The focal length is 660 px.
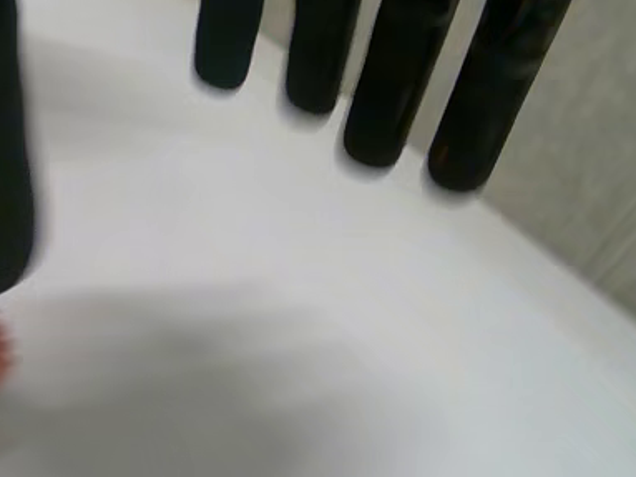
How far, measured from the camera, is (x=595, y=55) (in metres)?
0.614

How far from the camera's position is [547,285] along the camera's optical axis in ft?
1.776

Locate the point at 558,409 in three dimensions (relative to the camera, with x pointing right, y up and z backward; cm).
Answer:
(13.2, -9.5, -38.2)

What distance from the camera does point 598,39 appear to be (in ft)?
2.009

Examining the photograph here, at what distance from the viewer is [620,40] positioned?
60.2cm

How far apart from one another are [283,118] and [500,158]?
0.759 feet

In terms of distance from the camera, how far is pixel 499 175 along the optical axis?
663mm

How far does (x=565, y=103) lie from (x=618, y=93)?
0.143ft

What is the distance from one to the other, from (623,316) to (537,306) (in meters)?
0.118

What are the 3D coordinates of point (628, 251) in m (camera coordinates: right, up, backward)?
(0.263, -0.011, -0.597)

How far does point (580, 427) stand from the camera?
377mm

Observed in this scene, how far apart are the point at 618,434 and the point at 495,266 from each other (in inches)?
6.17

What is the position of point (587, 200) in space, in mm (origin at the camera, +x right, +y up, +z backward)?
(237, 34, -617)

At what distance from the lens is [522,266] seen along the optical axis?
549 mm

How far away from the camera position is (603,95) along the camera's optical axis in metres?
0.610

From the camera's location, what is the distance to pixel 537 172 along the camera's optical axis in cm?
64.3
